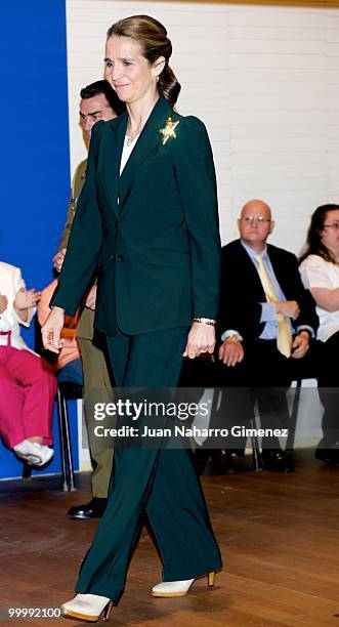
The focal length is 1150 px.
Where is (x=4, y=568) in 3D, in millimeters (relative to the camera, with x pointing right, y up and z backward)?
(-558, -862, -3895)

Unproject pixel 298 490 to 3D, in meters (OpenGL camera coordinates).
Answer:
(0.61, -0.84, -5.45)

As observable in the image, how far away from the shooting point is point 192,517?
10.8ft

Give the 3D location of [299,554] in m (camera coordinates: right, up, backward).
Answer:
(0.45, -0.84, -3.99)

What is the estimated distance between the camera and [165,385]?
10.4 feet

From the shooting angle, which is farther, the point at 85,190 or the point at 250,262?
the point at 250,262

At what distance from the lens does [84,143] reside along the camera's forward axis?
6344mm

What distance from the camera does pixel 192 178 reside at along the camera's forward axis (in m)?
3.13

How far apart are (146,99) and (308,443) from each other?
4216 mm

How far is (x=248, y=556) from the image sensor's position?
396cm

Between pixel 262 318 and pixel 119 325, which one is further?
pixel 262 318

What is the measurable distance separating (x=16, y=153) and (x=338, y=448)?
237 cm

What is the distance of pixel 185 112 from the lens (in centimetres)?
671

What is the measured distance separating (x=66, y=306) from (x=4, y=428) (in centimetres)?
231

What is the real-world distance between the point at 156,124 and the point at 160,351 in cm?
63

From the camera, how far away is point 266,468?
6.12 meters

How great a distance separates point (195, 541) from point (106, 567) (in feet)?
1.23

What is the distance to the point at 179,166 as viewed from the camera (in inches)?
124

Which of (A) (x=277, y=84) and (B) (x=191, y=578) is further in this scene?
(A) (x=277, y=84)

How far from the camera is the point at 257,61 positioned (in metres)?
6.92

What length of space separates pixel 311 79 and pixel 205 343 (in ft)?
14.2
